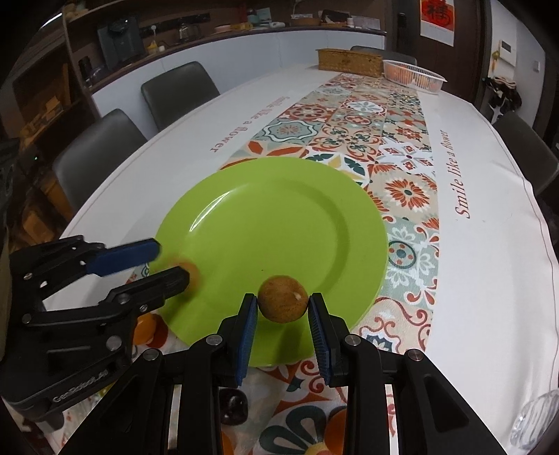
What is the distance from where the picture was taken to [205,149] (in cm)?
32.4

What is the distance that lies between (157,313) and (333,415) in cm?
17.0

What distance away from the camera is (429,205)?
207mm

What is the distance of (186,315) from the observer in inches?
5.85

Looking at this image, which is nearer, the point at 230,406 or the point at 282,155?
the point at 230,406

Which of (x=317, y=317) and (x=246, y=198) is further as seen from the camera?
(x=246, y=198)

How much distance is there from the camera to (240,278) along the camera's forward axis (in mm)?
177

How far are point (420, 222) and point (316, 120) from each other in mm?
264

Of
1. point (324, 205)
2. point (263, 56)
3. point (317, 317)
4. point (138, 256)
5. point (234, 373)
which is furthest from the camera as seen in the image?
point (263, 56)

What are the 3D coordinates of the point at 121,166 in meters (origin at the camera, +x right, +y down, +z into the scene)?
(-0.355, -0.163, 0.354)

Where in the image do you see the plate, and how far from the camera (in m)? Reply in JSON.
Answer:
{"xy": [273, 210], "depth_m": 0.215}

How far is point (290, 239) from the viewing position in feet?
0.633

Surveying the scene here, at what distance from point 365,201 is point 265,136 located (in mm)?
217

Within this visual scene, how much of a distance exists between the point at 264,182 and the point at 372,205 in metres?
0.118

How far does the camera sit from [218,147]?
12.69 inches

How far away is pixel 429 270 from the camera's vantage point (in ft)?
0.539

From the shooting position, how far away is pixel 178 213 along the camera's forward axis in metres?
0.212

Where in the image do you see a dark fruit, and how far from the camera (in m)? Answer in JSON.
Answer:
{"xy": [233, 406], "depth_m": 0.106}

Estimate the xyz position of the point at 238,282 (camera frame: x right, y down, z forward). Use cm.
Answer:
(-3.7, 3.5, 17.5)
